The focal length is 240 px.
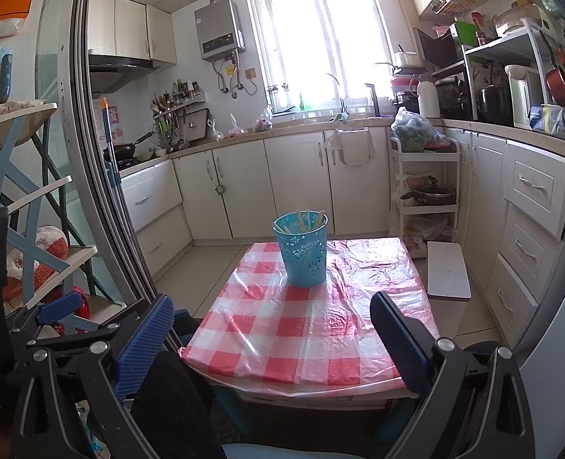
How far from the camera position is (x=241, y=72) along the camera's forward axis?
170.8cm

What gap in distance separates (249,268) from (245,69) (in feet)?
5.783

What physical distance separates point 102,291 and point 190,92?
1.890 meters

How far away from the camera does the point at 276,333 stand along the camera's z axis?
464 millimetres

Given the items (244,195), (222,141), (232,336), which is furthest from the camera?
(244,195)

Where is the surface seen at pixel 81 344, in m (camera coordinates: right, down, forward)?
(-0.106, 0.062, 0.084)

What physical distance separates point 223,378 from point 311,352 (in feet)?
0.559

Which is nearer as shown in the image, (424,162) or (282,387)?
(282,387)

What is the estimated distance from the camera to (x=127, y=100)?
1657mm

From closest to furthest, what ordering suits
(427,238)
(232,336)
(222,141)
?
(232,336), (427,238), (222,141)

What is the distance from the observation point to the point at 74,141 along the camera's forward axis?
1.269 feet

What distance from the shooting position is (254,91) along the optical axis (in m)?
1.768

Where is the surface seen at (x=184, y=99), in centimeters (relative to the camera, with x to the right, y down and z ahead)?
(-84.8, -114.8, 178.2)

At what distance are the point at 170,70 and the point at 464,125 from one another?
7.770 ft

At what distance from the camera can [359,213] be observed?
4.842 ft

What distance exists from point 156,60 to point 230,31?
26.82 inches

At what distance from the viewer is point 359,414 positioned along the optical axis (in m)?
0.572

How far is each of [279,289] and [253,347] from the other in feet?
0.641

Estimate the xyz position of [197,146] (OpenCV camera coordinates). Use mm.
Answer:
(-576, -568, 1522)

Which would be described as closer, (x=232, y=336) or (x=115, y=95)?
(x=232, y=336)

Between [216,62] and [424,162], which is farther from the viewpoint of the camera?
[216,62]

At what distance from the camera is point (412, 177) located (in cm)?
122.2

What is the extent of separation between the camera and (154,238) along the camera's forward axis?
1459 millimetres
